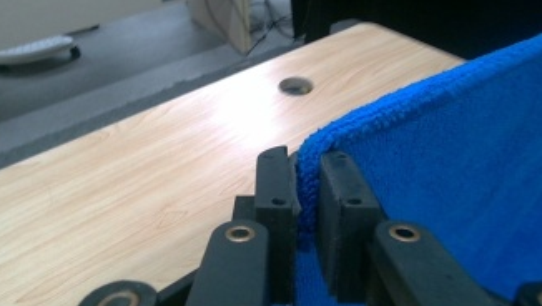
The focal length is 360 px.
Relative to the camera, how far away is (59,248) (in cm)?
32.6

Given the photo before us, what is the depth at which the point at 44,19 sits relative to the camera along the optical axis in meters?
1.232

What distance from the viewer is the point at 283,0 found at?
2164 mm

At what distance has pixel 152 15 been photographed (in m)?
2.136

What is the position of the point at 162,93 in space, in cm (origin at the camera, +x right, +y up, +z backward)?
(-46.7, 25.2, -153.9)

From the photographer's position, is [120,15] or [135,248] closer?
[135,248]

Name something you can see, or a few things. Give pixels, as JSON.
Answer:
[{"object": "cloth", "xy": [486, 148]}]

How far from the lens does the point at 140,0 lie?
1.390 metres

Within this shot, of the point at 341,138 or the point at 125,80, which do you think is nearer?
the point at 341,138

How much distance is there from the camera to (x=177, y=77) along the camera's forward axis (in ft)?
5.375

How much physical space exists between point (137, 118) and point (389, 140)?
0.410 m

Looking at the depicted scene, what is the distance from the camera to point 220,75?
1.649m

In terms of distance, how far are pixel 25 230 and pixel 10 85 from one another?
5.301 ft

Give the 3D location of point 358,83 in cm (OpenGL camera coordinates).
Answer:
(12.6, 9.9, -52.4)

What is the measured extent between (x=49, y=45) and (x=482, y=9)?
1.765m

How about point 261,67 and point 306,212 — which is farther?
point 261,67

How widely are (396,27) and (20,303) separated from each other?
1461 millimetres

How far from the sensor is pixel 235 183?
1.257ft
